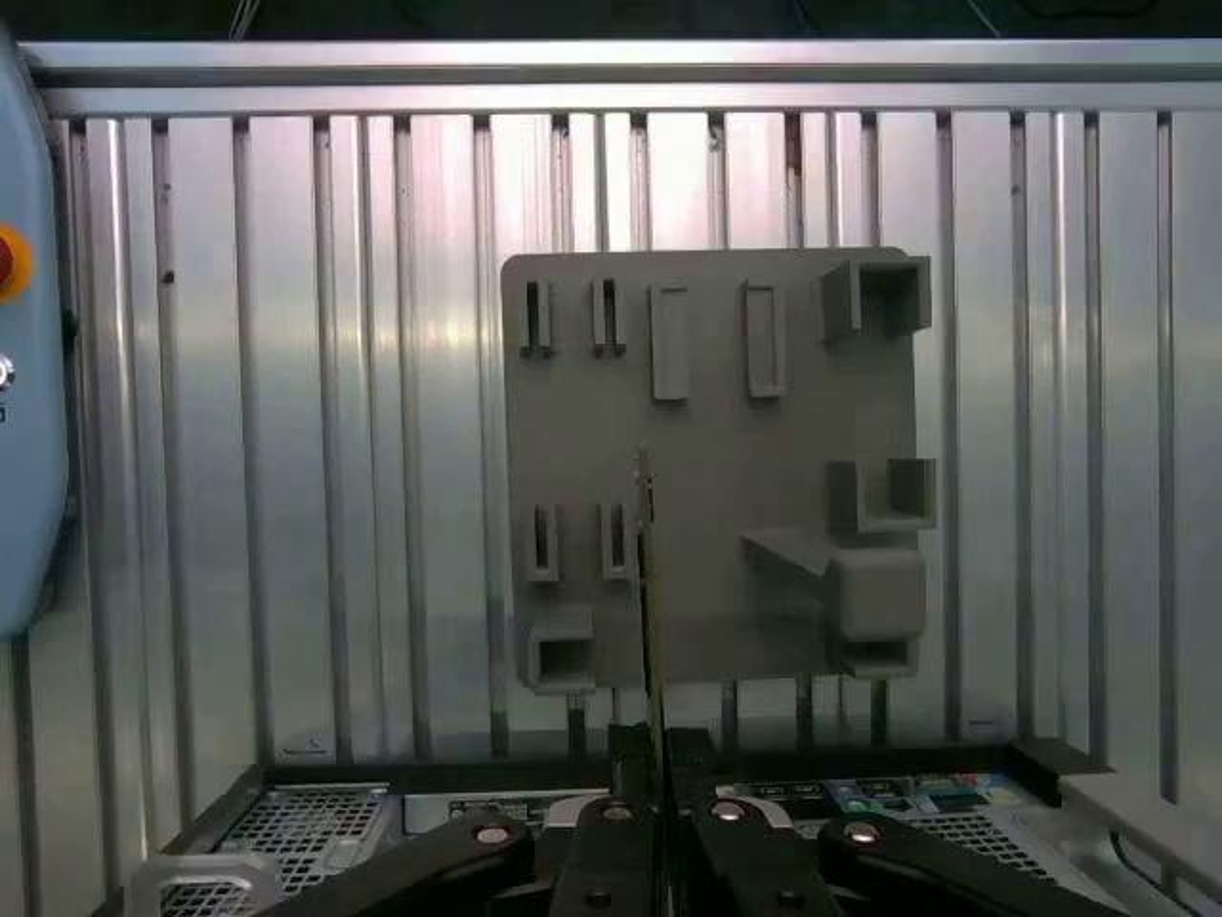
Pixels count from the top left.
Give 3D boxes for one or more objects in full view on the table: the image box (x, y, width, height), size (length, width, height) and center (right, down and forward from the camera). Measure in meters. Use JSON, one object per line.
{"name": "gray plastic fixture board", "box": [502, 248, 436, 444], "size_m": [0.214, 0.203, 0.144], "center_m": [0.055, 0.005, 0.316]}

